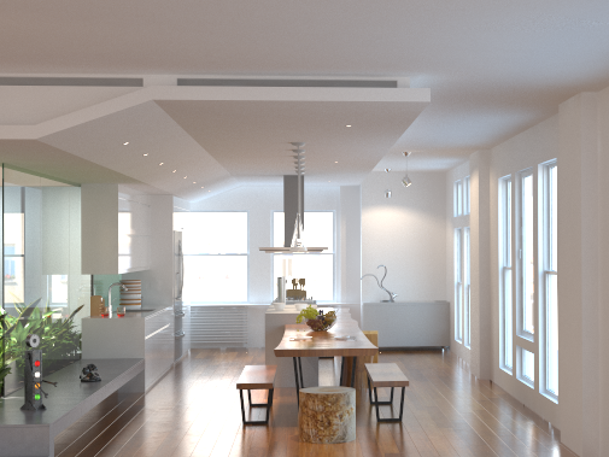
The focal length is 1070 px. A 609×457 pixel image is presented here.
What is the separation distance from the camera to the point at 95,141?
791 centimetres

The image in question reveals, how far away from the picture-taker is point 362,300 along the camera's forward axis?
53.7ft

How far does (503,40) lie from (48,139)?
10.2 feet

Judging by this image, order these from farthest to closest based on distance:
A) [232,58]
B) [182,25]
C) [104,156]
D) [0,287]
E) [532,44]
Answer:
[0,287]
[104,156]
[232,58]
[532,44]
[182,25]

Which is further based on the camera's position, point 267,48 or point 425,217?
point 425,217

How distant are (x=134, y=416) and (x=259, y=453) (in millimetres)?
2307

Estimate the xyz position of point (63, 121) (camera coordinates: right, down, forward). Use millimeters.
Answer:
(-1531, -684, 7009)

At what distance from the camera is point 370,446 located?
8365 mm

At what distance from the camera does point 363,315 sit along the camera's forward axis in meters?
15.9

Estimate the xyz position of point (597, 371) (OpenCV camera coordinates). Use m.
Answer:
(2.16, 1.06, 7.72)

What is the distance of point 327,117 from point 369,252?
338 inches

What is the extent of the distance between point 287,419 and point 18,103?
406 centimetres

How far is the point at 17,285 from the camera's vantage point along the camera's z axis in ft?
30.5

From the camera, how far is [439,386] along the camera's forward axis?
1188 cm

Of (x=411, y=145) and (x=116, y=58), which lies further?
(x=411, y=145)

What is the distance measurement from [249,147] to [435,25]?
5.03 meters

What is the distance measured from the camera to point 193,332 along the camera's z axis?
16898 mm

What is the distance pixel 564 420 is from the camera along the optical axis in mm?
8258

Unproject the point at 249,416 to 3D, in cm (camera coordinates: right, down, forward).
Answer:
(-51, 175, 999)

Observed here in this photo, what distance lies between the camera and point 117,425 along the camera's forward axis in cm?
965

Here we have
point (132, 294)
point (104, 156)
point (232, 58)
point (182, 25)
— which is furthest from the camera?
point (132, 294)

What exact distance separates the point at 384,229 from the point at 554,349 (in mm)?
7039
